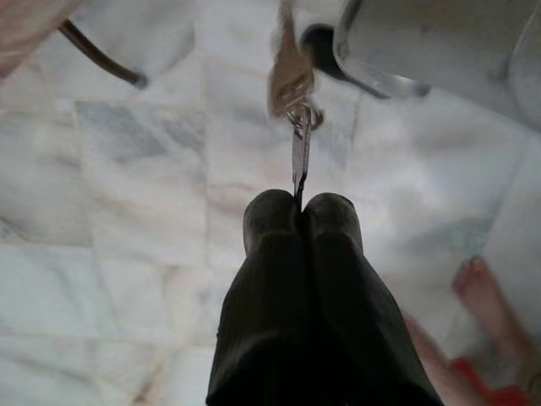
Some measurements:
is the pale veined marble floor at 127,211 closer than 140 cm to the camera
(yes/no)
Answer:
Yes
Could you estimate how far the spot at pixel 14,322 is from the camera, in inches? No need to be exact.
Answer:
About 36 in
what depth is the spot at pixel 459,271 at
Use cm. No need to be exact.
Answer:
About 79 cm
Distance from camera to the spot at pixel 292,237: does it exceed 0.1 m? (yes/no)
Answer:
No
